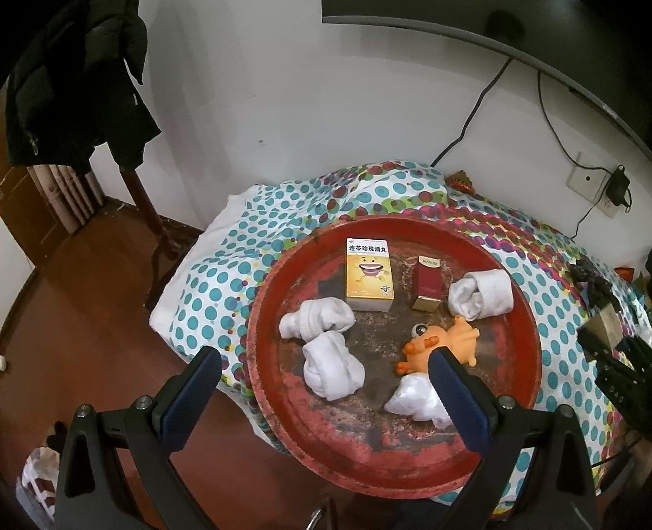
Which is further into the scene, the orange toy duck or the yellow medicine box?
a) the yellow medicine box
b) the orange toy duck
a
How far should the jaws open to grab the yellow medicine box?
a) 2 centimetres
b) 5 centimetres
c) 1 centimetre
b
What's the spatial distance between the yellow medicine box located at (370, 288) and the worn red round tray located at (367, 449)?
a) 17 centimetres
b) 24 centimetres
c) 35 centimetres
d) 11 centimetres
a
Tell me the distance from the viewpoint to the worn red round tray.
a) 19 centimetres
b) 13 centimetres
a
